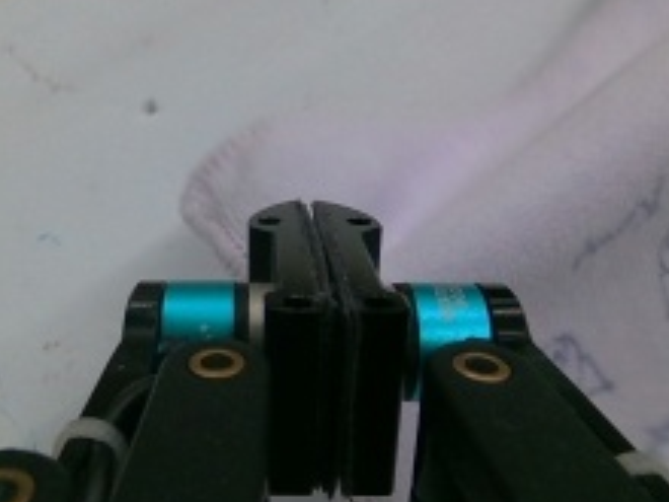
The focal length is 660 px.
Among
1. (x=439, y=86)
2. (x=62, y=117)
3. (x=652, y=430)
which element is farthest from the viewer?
(x=439, y=86)

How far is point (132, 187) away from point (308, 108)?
66 mm

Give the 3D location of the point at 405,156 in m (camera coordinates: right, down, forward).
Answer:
(0.022, -0.030, 0.212)

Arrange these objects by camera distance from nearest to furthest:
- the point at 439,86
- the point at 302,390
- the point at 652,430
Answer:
the point at 302,390
the point at 652,430
the point at 439,86

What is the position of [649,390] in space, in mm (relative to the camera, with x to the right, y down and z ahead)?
(80, 36, 182)

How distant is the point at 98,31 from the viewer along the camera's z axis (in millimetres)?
236

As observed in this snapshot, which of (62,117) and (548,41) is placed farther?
(548,41)

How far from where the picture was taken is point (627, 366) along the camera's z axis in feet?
0.60

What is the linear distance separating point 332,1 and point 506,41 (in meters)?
0.07

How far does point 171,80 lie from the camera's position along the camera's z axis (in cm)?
22.6

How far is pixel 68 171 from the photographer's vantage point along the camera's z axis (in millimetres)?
202

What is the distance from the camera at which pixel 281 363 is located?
0.08 m

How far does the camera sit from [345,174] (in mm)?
206

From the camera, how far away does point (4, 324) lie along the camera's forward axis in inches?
6.84

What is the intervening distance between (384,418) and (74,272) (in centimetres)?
13.1

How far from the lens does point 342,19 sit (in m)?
0.25

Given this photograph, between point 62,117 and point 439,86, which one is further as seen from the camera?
point 439,86

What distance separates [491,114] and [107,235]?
131 mm

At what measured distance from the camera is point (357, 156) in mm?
210

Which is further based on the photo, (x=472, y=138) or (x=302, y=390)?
(x=472, y=138)

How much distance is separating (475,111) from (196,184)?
0.321 feet

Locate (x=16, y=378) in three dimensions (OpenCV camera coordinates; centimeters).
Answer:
(-8.4, 3.4, 16.7)

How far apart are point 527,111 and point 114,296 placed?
0.15m
